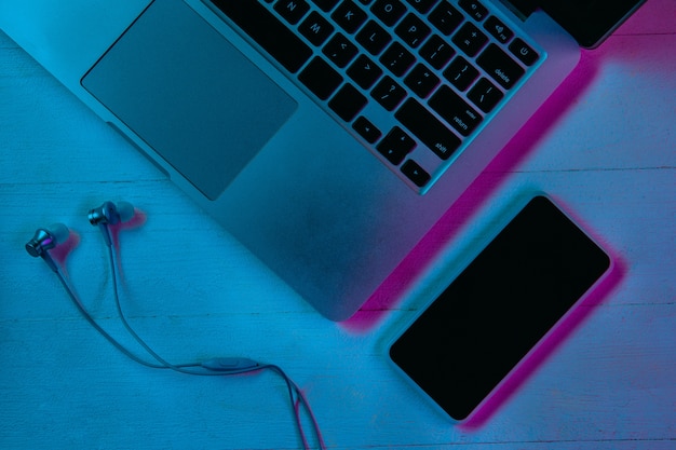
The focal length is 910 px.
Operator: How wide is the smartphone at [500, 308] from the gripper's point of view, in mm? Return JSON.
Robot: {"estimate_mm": 65}
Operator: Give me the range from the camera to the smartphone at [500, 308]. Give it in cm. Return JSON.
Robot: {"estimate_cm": 57.1}
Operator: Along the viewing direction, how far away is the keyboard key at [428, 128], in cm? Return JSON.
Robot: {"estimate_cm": 53.1}
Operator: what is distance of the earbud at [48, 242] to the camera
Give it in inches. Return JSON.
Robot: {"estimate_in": 21.9}
